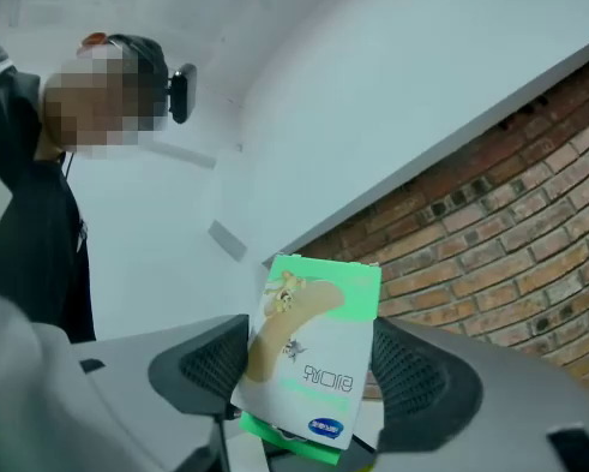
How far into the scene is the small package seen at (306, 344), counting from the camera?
0.093 m
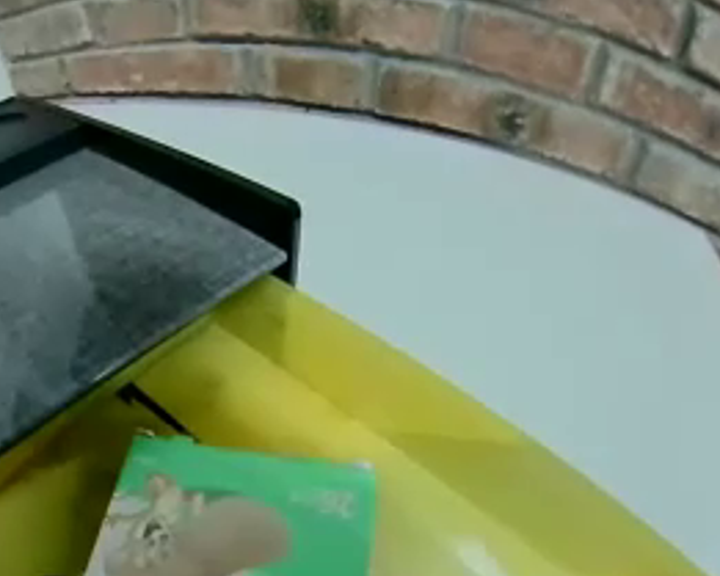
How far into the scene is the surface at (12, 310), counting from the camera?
0.107 m
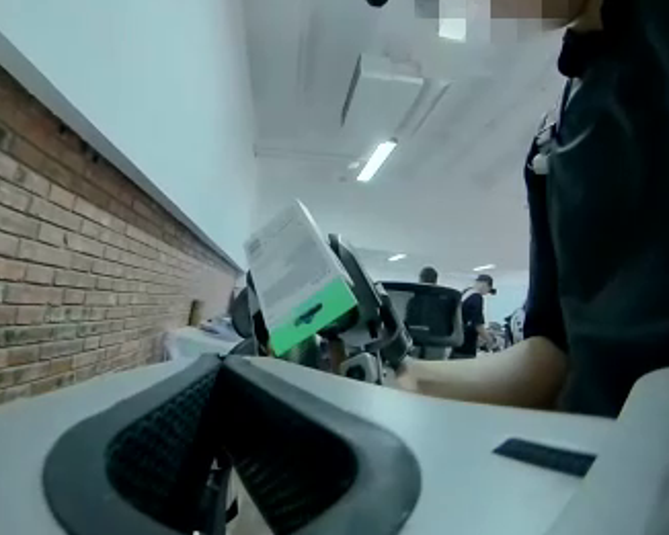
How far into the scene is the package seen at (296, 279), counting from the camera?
0.250 m
